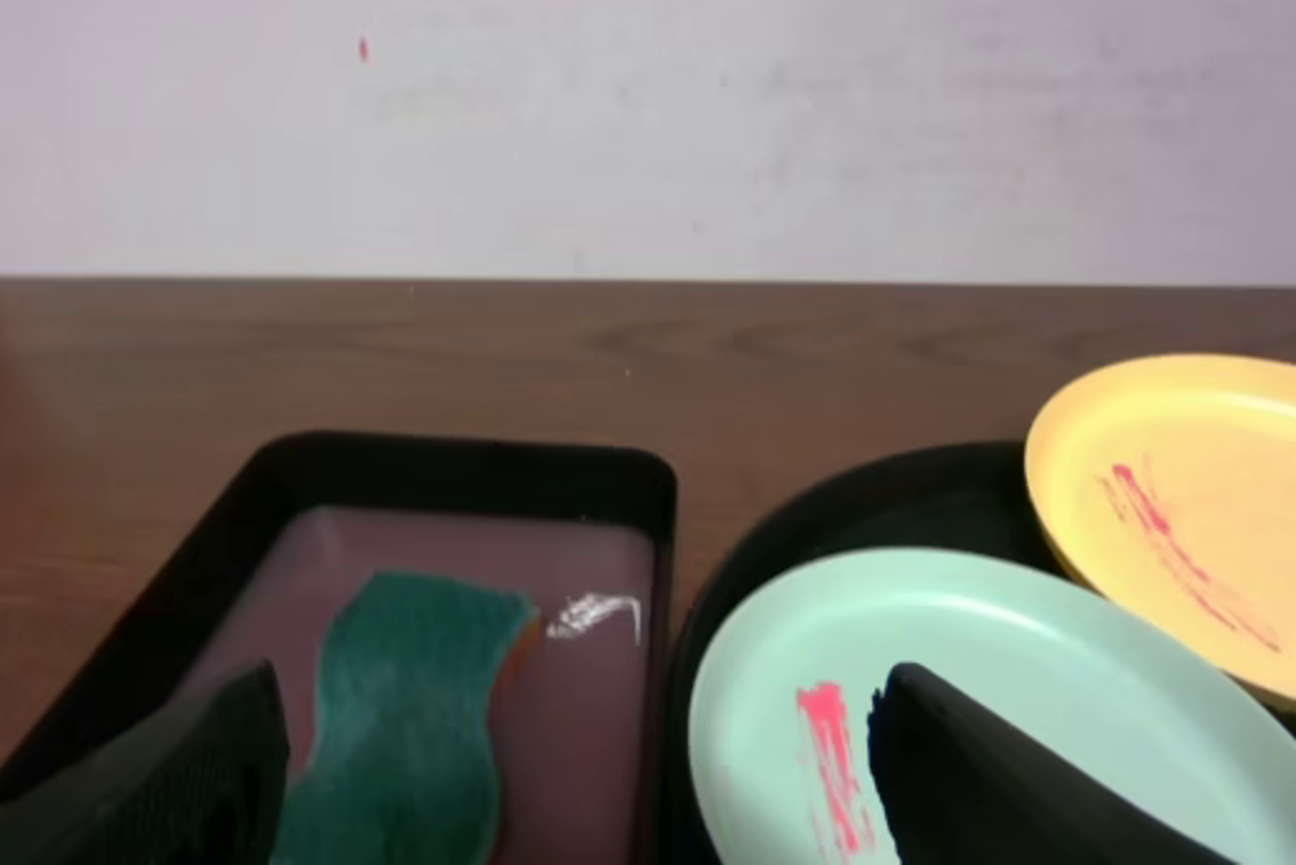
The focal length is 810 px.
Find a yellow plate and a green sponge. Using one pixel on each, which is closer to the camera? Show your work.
Yellow plate: at (1197, 452), depth: about 35.7 cm
Green sponge: at (392, 803), depth: about 22.6 cm
Comparison: 22.6 < 35.7
Closer to the camera: green sponge
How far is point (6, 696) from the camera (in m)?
0.301
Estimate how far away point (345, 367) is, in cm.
51.1
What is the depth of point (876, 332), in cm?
52.7
